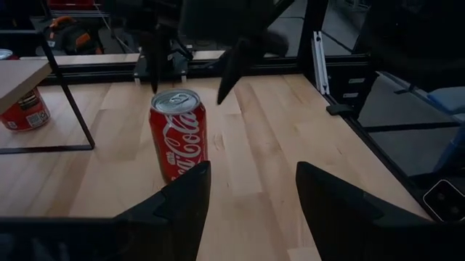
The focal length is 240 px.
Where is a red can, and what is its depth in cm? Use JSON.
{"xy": [178, 115], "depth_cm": 24.4}
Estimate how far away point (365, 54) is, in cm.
67.4
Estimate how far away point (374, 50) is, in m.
0.655
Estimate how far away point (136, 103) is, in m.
0.482
